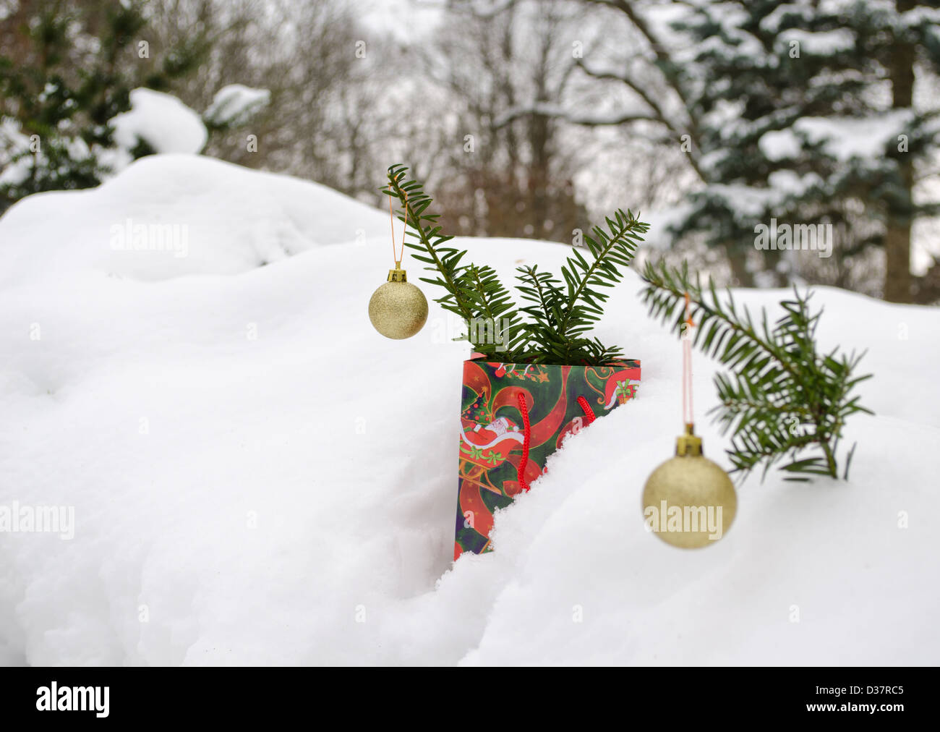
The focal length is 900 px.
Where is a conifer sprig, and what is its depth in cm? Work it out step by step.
Pixel: (765, 375)
Opposite edges: (661, 262), (848, 473)
Apparent span = √((848 − 661)² + (473 − 262)²) = 282 px
Physical span ≈ 13.4 cm
Depth = focal length × physical span / apparent span = 900 × 13.4 / 282 = 42.8 cm
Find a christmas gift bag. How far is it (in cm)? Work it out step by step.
Pixel: (522, 430)
Opposite edges: (454, 558), (625, 360)
Apparent span = √((625 − 454)² + (558 − 360)²) = 262 px
Physical span ≈ 14.9 cm
Depth = focal length × physical span / apparent span = 900 × 14.9 / 262 = 51.2 cm
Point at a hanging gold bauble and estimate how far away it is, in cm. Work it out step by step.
Pixel: (689, 497)
Opposite edges: (687, 424), (691, 547)
Apparent span = √((691 − 687)² + (547 − 424)²) = 123 px
Physical span ≈ 5.4 cm
Depth = focal length × physical span / apparent span = 900 × 5.4 / 123 = 39.5 cm
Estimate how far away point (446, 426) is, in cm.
58.4
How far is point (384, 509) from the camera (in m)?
0.541
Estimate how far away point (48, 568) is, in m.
0.576
